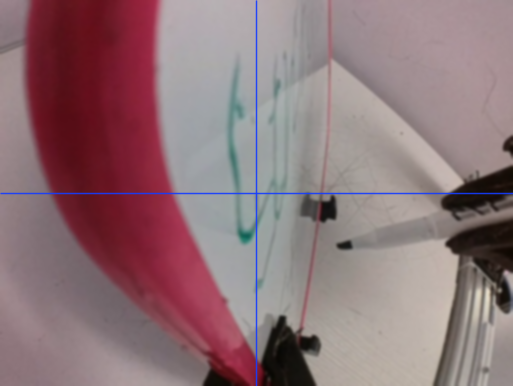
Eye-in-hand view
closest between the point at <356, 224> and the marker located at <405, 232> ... the marker located at <405, 232>
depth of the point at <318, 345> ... 25.8cm
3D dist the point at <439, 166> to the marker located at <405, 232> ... 60.0cm
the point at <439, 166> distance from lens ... 58.7cm
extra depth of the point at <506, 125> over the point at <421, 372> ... 21.4cm
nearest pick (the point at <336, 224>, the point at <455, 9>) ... the point at <336, 224>
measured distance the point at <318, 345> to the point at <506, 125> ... 61.8cm
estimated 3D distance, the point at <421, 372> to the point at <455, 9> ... 63.5cm
